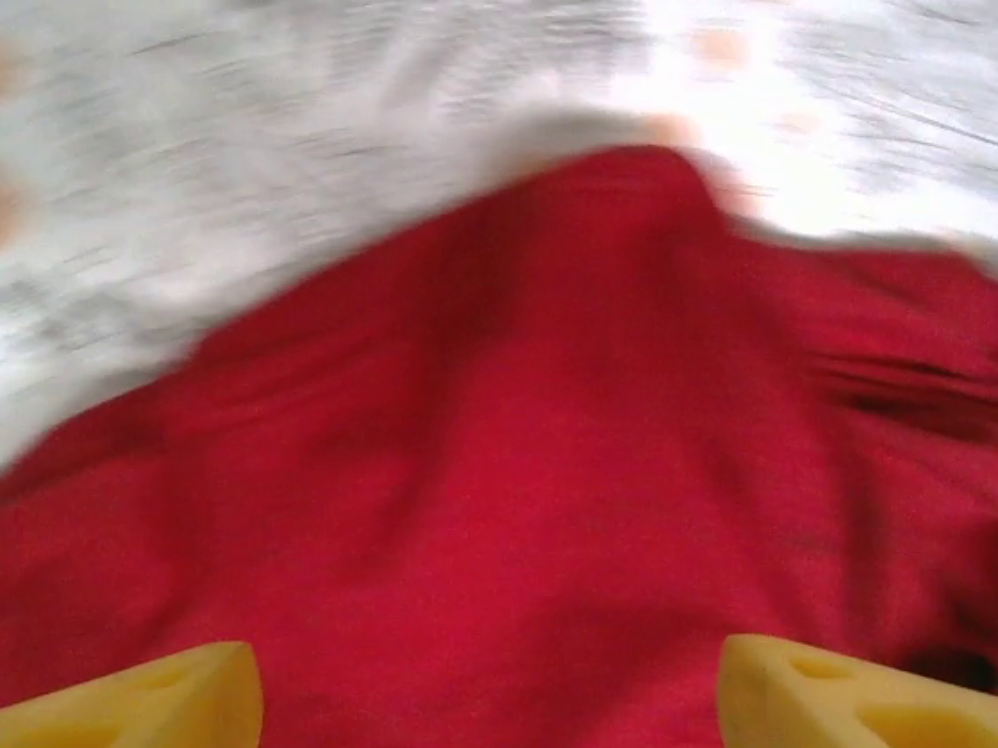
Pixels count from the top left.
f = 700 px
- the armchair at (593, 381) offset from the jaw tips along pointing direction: No armchair in this image
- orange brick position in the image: Not visible
